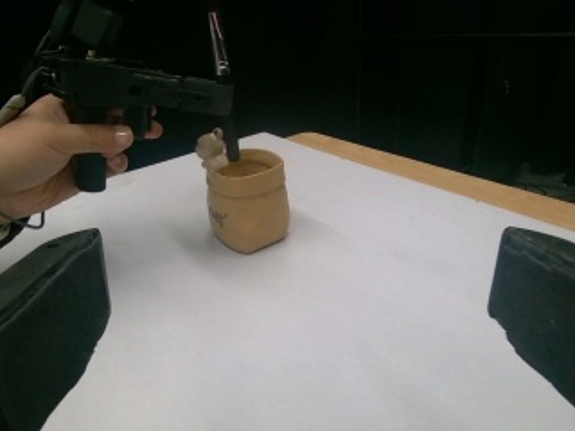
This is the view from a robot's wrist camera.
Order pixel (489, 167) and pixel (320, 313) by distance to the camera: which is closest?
pixel (320, 313)

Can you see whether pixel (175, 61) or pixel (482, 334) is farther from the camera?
pixel (175, 61)

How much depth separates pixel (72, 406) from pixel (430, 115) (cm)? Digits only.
130.3

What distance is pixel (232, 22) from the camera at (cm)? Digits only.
121.6

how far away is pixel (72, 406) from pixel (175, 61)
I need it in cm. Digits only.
104.7

